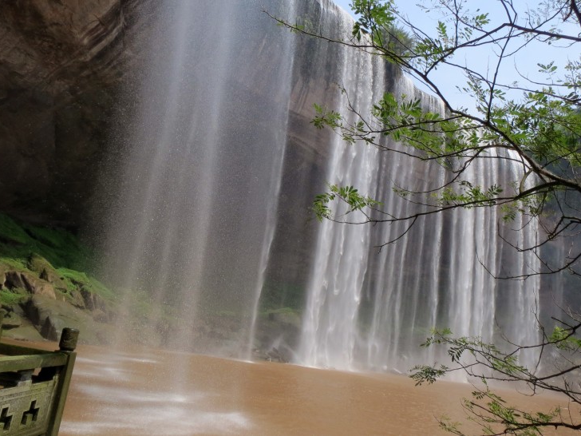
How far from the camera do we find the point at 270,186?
70.4ft

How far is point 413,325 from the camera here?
2501 cm

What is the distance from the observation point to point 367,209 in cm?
2180

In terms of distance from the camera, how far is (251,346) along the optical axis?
57.8 feet

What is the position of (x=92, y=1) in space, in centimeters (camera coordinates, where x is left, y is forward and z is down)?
(537, 1250, -586)

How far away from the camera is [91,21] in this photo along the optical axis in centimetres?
1289

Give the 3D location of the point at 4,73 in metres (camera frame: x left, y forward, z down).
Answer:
(8.40, 13.63, -4.26)

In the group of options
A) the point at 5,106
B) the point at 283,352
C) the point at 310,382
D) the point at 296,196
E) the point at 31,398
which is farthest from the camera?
the point at 296,196

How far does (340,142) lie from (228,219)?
6414mm

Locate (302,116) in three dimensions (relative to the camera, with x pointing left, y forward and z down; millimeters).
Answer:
(-583, 21195, -4714)

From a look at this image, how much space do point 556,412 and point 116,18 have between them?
47.3ft

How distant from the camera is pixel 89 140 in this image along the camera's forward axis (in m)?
17.2

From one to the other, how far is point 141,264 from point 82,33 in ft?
31.6

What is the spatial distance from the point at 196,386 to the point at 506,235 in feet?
79.1

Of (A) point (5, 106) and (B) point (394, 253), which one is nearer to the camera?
(A) point (5, 106)

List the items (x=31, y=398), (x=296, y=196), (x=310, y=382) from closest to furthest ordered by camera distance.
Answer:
(x=31, y=398) < (x=310, y=382) < (x=296, y=196)

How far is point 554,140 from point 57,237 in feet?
61.6

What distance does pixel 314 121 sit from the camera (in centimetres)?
343

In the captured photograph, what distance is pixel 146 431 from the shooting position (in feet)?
16.8

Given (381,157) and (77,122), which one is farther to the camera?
(381,157)

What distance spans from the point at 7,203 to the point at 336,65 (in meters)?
14.7

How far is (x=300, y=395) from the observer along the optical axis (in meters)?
8.60

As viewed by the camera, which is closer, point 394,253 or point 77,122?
point 77,122
